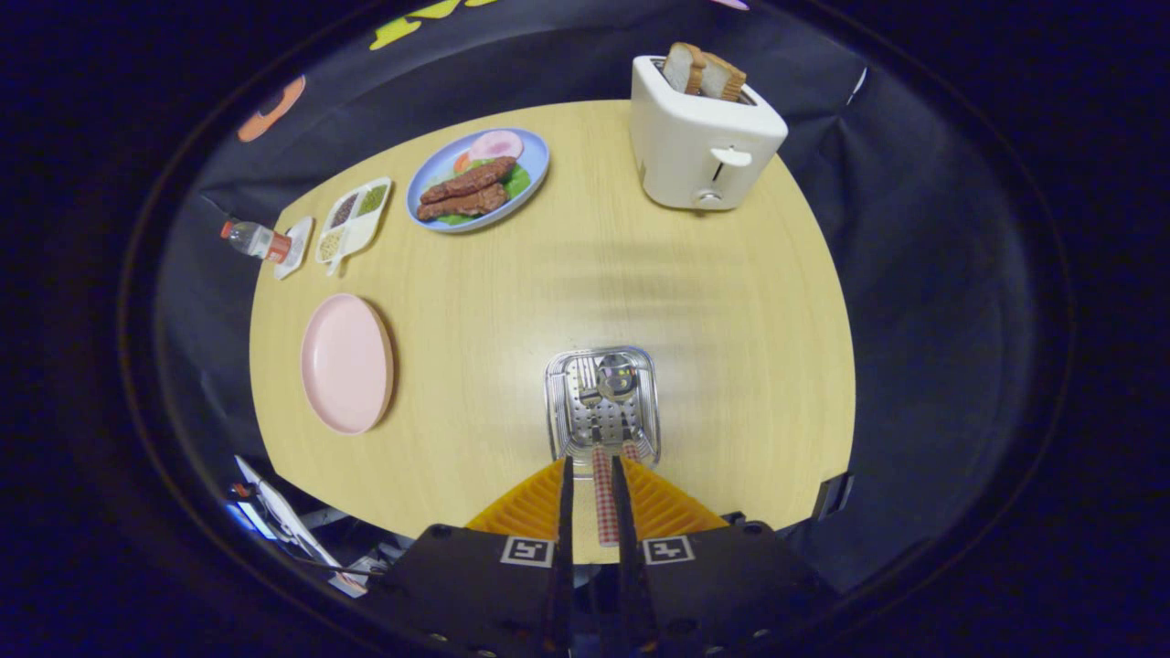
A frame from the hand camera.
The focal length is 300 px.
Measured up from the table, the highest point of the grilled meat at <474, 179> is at 5.0 cm.
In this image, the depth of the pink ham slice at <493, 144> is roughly 31.8 cm.
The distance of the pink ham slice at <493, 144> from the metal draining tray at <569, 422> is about 43.1 cm.
